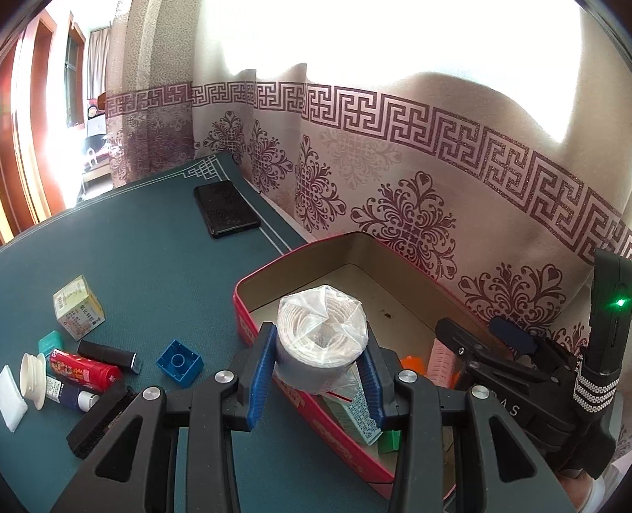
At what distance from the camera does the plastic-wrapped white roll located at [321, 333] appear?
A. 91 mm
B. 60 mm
A
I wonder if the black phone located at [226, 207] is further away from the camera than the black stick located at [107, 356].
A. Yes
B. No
A
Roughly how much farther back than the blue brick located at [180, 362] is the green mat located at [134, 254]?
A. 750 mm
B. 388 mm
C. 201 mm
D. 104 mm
D
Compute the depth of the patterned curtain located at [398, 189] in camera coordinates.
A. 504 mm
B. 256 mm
B
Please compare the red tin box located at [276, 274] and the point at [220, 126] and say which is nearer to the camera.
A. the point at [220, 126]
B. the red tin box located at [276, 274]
B
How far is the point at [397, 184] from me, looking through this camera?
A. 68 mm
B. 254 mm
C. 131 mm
B
